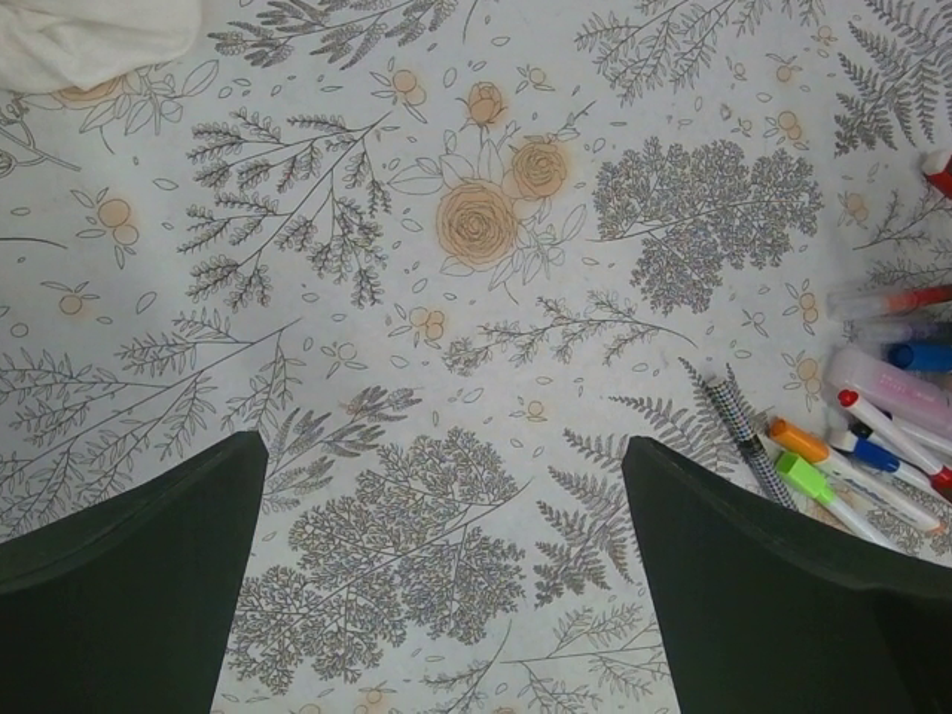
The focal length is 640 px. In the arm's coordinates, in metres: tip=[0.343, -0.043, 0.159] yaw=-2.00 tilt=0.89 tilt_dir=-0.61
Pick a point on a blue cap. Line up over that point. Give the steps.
Blue cap: at (914, 356)
Spot straight below the gripper: (377, 403)
Error right in the picture ≈ 0.292 m
Error up in the picture ≈ 0.024 m
Picture right, in the arm's axes = (cos(yaw), sin(yaw)) = (cos(-2.00), sin(-2.00)) = (-0.416, -0.909)
Picture up, in the arm's axes = (-sin(yaw), cos(yaw)) = (0.909, -0.416)
Move = error right · picture right + error up · picture up = 0.292 · (-0.416, -0.909) + 0.024 · (0.909, -0.416) = (-0.100, -0.275) m
New position = tip + move = (0.343, -0.043) + (-0.100, -0.275) = (0.243, -0.318) m
Distance to move = √((-0.100)² + (-0.275)²) = 0.293 m
Lined up before the move (within 0.02 m)? 0.293 ≥ 0.02, so no
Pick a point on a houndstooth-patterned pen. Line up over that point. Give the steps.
Houndstooth-patterned pen: at (722, 390)
Spot straight below the gripper: (377, 403)
Error right in the picture ≈ 0.177 m
Error up in the picture ≈ 0.005 m
Picture right, in the arm's axes = (cos(yaw), sin(yaw)) = (cos(-2.00), sin(-2.00)) = (-0.416, -0.909)
Picture up, in the arm's axes = (-sin(yaw), cos(yaw)) = (0.909, -0.416)
Move = error right · picture right + error up · picture up = 0.177 · (-0.416, -0.909) + 0.005 · (0.909, -0.416) = (-0.069, -0.163) m
New position = tip + move = (0.343, -0.043) + (-0.069, -0.163) = (0.274, -0.206) m
Distance to move = √((-0.069)² + (-0.163)²) = 0.177 m
Lined up before the move (within 0.02 m)? 0.177 ≥ 0.02, so no
